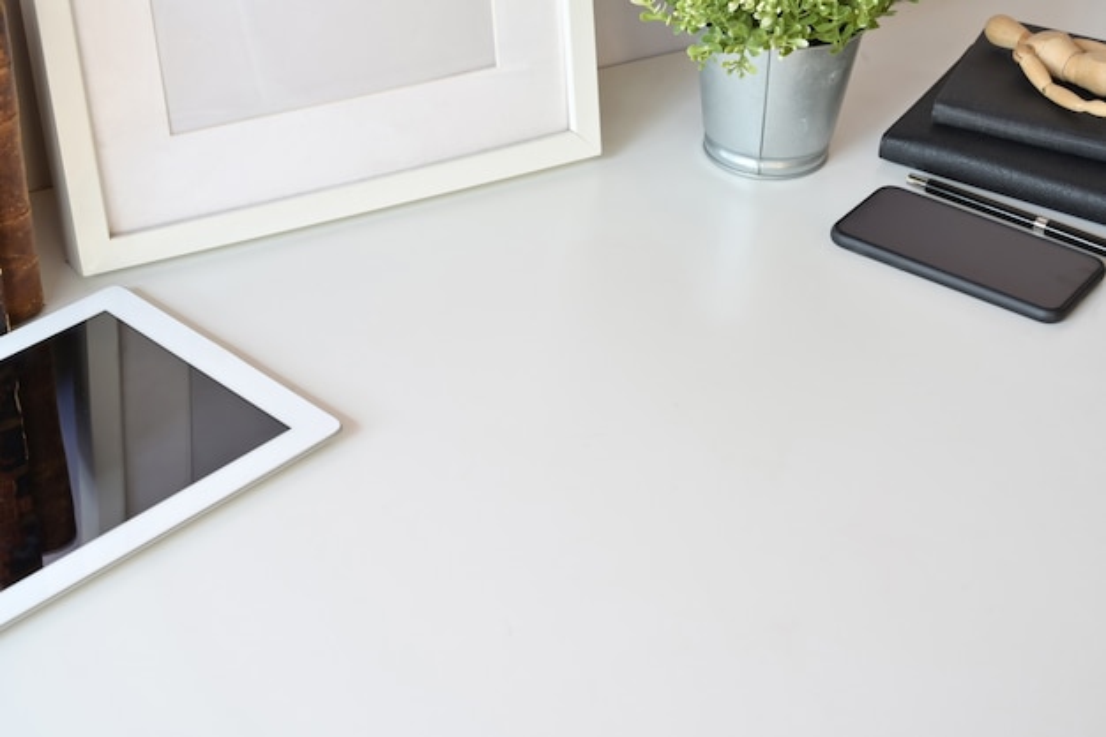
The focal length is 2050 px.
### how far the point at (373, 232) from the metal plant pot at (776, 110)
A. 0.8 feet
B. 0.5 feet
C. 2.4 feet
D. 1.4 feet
A

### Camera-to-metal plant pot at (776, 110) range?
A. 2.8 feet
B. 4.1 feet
B

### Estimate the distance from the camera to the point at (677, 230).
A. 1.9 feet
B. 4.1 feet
B

